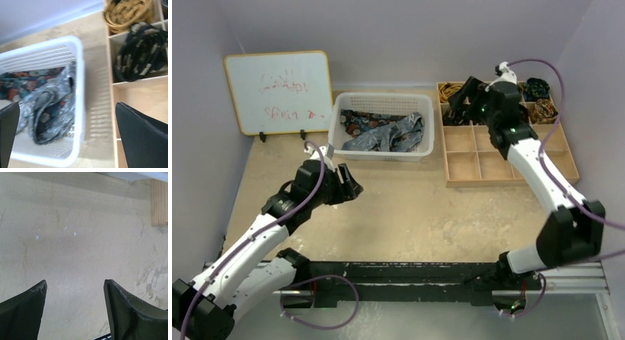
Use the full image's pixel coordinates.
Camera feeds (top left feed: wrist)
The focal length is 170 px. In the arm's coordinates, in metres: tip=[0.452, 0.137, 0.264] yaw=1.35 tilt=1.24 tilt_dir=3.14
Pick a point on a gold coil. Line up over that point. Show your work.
Gold coil: at (131, 5)
Spot straight below the gripper: (131, 123)
Error right in the image ≈ 0.035 m
Error up in the image ≈ 0.244 m
Image right, in the arm's axes = (cos(yaw), sin(yaw)) = (cos(1.35), sin(1.35)) = (0.219, 0.976)
Image up, in the arm's axes = (-sin(yaw), cos(yaw)) = (-0.976, 0.219)
Move = error right * image right + error up * image up = 0.035 * (0.219, 0.976) + 0.244 * (-0.976, 0.219) = (-0.230, 0.088) m
New position = tip + move = (0.452, 0.137) + (-0.230, 0.088) = (0.222, 0.225) m
Length of the move = sqrt((-0.230)^2 + 0.088^2) = 0.246 m
Already lined up (within 0.02 m)? 0.246 >= 0.02, so no
